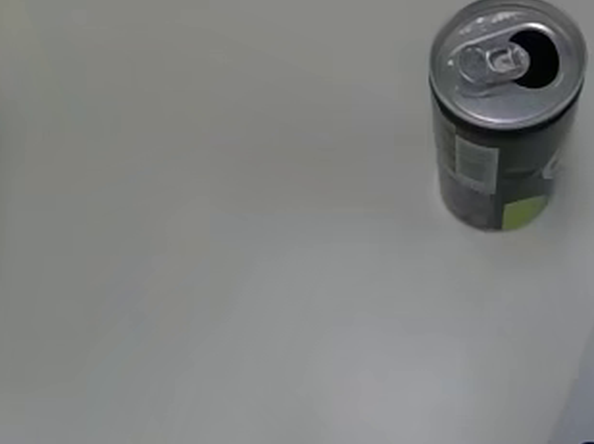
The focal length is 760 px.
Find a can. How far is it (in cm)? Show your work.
Pixel: (504, 95)
Endpoints: (432, 94), (570, 129)
Apparent size = sqrt((570 - 432)^2 + (129 - 94)^2) = 142 px
Real size ≈ 5.1 cm
Depth = focal length * real size / apparent size = 760 * 5.1 / 142 = 27.3 cm
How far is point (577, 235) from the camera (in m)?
0.332
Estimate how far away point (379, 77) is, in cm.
37.6
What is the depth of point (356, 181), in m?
0.361
